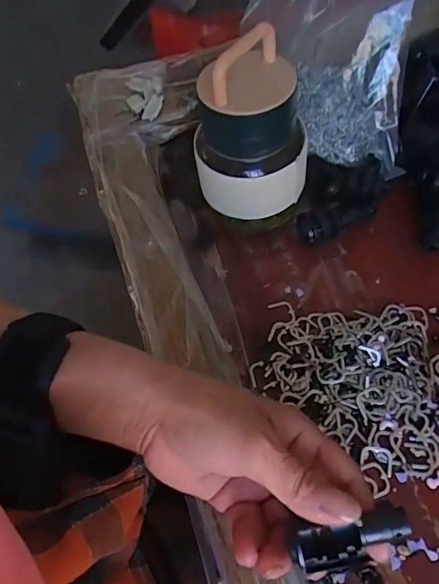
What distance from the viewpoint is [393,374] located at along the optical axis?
293 millimetres

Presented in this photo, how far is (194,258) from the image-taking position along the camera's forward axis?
0.357 metres

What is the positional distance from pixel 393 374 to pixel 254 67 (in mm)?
210

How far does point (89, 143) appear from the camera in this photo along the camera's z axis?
1.363ft

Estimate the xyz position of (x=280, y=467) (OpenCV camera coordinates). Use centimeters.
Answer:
(2.6, 7.6, 19.9)

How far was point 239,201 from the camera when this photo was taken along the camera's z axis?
31.5 centimetres

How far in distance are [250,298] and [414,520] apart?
0.169 metres

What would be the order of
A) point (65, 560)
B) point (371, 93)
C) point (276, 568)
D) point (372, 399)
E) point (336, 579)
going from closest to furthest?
point (276, 568) < point (65, 560) < point (336, 579) < point (372, 399) < point (371, 93)

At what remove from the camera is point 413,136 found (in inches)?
13.04

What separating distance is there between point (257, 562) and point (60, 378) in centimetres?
12.5

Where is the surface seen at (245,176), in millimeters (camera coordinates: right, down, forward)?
(17, -75, 302)

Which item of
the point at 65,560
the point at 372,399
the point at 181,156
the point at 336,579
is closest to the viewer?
the point at 65,560

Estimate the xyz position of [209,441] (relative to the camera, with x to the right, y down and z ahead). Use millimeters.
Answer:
(-4, 66, 204)

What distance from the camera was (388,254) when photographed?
13.49 inches

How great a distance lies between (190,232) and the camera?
365 millimetres

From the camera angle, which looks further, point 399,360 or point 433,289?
point 433,289

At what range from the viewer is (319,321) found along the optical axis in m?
0.320

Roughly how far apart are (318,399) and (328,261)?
107 mm

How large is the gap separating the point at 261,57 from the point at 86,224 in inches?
46.62

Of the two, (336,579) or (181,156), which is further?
(181,156)

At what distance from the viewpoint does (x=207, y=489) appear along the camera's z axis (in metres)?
0.233

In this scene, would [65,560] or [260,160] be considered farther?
[260,160]

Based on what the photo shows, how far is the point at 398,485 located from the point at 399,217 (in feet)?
0.623
